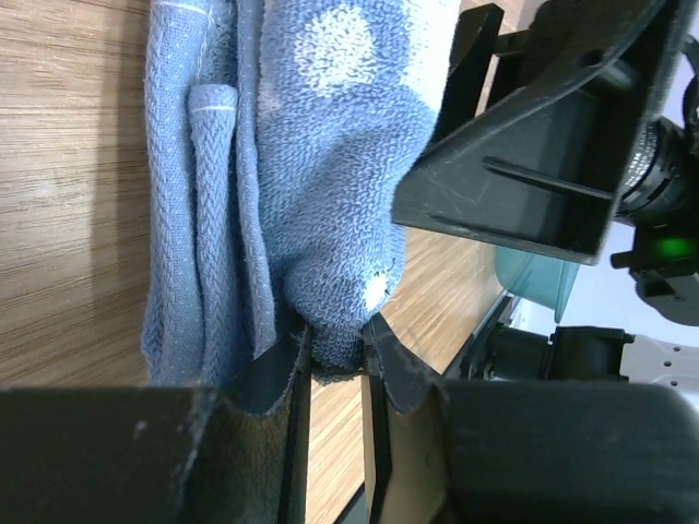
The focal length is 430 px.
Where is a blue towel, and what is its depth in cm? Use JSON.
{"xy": [270, 223], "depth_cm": 12.0}
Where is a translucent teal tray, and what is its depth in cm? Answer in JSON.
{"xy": [540, 278], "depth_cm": 45.9}
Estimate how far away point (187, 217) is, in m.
0.109
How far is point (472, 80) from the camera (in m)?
0.187
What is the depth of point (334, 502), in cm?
23.7
